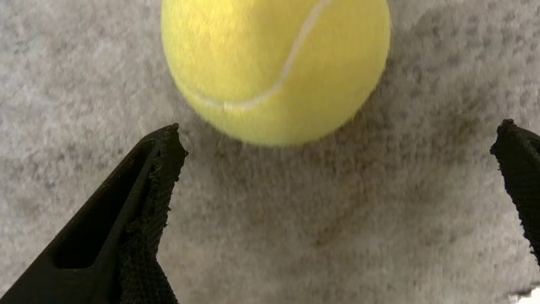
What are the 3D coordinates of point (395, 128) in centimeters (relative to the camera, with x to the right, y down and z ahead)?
(4.9, -0.9, 16.3)

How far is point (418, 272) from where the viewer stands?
0.192m

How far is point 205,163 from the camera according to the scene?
0.568ft

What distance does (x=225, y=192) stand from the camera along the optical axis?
179 millimetres

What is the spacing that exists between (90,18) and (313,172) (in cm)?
9.8

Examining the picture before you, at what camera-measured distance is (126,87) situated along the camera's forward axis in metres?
0.161

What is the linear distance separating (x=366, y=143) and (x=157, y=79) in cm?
8.3

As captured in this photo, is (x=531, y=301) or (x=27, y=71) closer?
(x=27, y=71)

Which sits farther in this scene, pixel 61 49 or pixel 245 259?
pixel 245 259

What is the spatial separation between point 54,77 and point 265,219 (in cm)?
9.8

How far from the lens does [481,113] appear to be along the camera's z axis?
158mm

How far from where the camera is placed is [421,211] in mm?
178

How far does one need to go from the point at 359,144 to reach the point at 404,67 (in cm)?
3.4

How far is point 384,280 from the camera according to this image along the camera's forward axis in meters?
0.194

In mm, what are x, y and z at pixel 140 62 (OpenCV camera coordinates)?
(-47, -32, 156)

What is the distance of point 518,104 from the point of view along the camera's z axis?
0.510 ft
